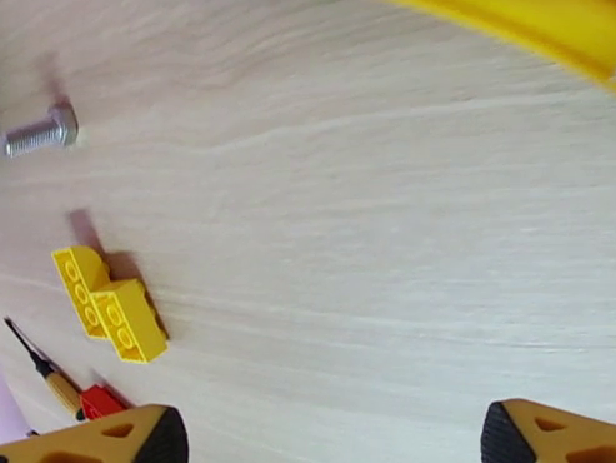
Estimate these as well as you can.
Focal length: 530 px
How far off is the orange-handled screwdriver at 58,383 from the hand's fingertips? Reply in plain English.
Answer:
The Euclidean distance from the gripper fingertips to the orange-handled screwdriver at 58,383 is 44.1 cm.
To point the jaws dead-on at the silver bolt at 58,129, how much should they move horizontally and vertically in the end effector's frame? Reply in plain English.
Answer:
The in-plane displacement from the gripper axis to the silver bolt at 58,129 amounts to 16.1 cm left and 2.3 cm down.
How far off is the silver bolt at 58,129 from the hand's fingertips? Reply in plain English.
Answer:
The Euclidean distance from the gripper fingertips to the silver bolt at 58,129 is 26.1 cm.
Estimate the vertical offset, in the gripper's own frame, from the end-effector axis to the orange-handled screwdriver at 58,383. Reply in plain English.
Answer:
For the arm to point straight at the orange-handled screwdriver at 58,383, its up/down shift in the gripper's frame is 28.5 cm down.
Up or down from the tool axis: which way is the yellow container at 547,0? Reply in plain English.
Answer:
To aim directly at the yellow container at 547,0, the end effector must shift, in its own frame, up.
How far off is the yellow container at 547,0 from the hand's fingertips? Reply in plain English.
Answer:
The Euclidean distance from the gripper fingertips to the yellow container at 547,0 is 10.3 cm.
